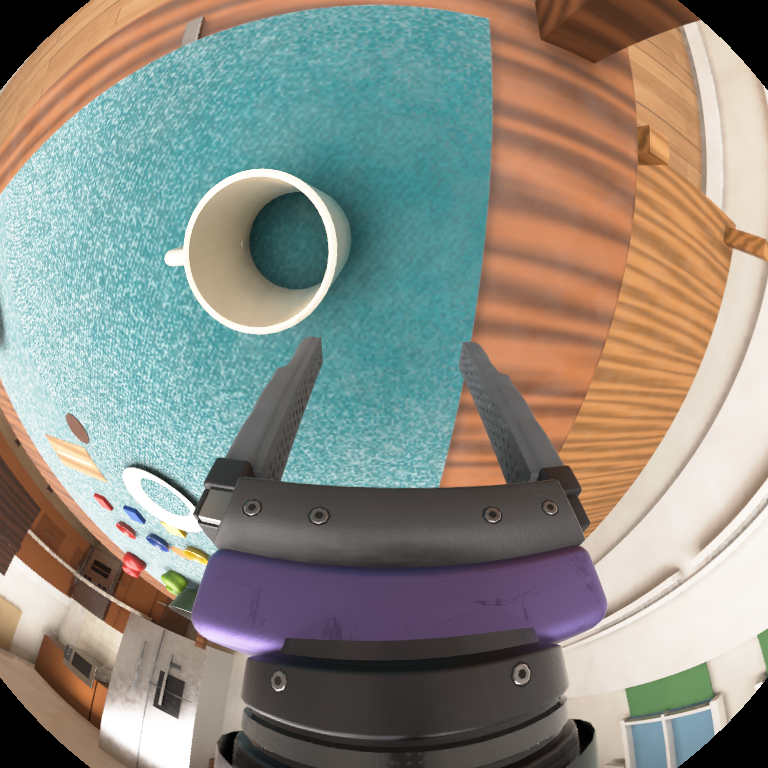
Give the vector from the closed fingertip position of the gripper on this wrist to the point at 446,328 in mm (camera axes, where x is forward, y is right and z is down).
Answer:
(68, 47, -27)

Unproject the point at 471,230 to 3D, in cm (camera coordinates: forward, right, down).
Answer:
(19.2, 6.6, -11.5)

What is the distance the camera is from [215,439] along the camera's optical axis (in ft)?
1.000

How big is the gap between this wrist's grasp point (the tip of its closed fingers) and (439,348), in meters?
0.089

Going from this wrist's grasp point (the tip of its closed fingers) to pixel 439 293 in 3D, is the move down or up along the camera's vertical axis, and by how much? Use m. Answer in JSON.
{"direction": "up", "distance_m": 0.053}

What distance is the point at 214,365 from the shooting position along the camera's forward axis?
0.252 metres

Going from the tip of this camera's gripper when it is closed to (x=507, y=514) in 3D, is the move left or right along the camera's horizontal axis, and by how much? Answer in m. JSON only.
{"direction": "right", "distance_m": 0.022}

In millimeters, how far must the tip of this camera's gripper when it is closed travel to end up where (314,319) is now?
95

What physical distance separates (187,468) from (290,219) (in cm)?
35.6

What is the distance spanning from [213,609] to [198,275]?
16.5 centimetres

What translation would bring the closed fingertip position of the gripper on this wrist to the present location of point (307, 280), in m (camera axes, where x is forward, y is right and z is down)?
(0.046, -0.065, -0.062)

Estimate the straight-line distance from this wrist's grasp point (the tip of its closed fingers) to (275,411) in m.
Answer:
0.085

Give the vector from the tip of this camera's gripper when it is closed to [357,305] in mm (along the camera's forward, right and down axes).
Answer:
(58, -26, -44)

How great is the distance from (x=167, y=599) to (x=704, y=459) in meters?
4.417

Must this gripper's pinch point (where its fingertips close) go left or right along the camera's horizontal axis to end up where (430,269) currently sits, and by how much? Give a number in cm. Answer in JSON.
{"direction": "right", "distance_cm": 3.1}

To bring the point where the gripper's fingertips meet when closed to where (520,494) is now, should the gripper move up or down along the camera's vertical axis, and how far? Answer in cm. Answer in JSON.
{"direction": "down", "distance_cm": 4.5}

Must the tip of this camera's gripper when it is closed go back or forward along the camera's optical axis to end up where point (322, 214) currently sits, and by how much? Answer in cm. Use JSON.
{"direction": "back", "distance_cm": 4.8}

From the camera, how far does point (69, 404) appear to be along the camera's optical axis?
11.24 inches

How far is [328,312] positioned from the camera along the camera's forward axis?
0.746 feet

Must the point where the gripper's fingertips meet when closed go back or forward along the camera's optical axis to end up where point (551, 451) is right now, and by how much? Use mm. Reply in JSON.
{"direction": "back", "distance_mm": 81}
